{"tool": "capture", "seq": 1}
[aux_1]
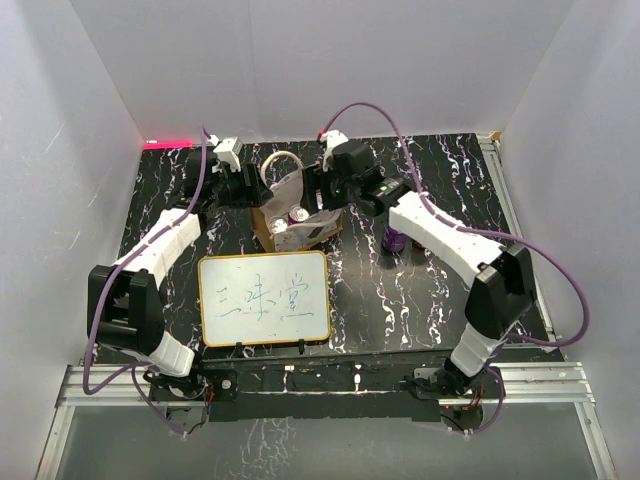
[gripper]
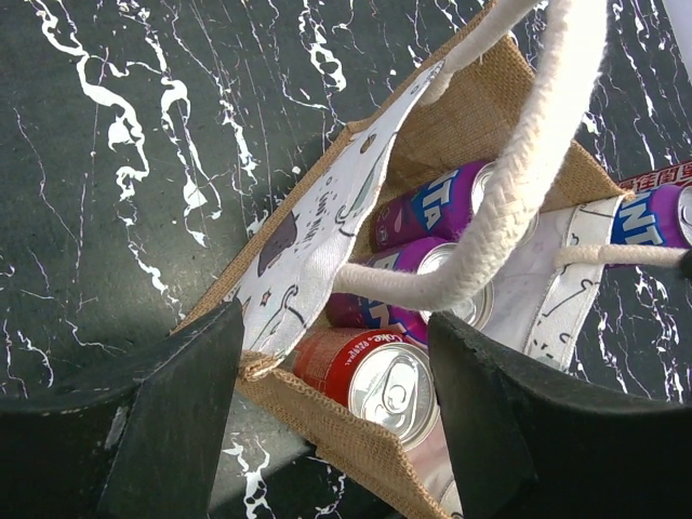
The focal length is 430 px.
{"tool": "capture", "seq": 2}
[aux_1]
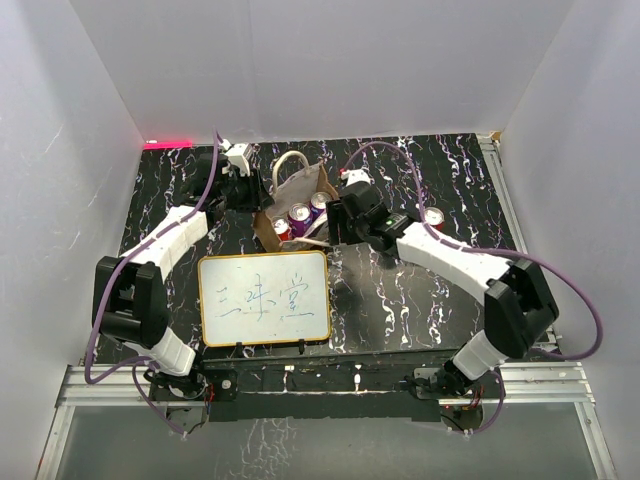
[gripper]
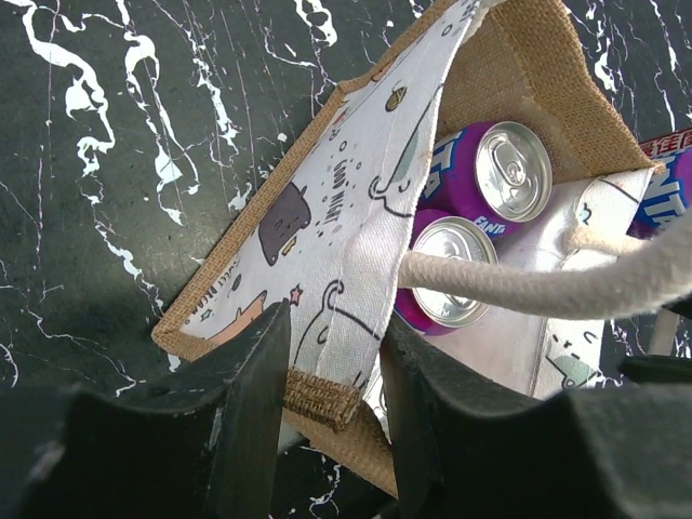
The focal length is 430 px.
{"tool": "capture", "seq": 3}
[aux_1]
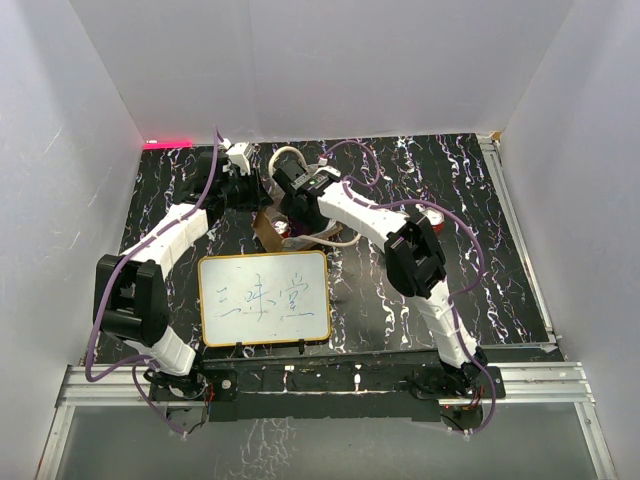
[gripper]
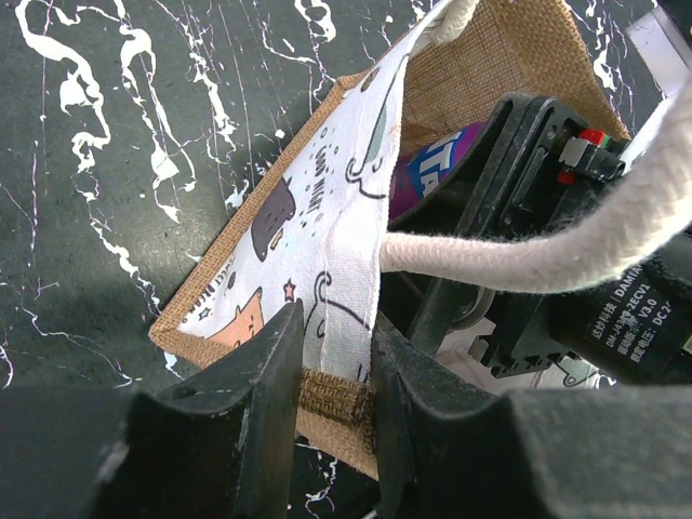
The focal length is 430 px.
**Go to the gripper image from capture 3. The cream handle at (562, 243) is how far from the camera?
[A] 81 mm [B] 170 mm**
[A] 81 mm

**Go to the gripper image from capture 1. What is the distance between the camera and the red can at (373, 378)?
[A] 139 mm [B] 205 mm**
[B] 205 mm

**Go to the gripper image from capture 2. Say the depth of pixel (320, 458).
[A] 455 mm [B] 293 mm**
[B] 293 mm

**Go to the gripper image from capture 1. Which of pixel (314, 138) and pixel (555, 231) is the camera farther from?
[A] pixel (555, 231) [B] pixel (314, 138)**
[B] pixel (314, 138)

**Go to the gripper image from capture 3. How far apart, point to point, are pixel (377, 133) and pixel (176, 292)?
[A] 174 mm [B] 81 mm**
[A] 174 mm

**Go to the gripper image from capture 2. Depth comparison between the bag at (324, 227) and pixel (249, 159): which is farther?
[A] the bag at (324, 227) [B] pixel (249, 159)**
[B] pixel (249, 159)

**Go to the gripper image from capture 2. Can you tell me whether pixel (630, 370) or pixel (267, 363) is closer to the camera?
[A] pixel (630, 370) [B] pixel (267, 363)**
[B] pixel (267, 363)

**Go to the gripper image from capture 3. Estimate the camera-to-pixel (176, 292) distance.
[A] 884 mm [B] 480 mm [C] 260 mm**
[C] 260 mm

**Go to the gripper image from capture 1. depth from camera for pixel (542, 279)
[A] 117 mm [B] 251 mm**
[B] 251 mm

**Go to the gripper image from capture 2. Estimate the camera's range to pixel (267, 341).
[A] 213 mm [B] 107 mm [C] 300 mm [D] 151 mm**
[B] 107 mm

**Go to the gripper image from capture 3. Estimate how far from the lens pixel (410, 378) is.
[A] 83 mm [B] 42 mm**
[A] 83 mm

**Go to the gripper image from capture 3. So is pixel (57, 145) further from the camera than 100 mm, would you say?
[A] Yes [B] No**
[A] Yes

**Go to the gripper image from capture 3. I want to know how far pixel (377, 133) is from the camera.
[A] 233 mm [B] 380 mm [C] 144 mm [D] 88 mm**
[C] 144 mm

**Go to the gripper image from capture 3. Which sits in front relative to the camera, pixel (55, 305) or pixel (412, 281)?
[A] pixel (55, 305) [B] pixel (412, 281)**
[B] pixel (412, 281)

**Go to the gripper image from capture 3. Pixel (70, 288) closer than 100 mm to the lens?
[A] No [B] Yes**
[A] No

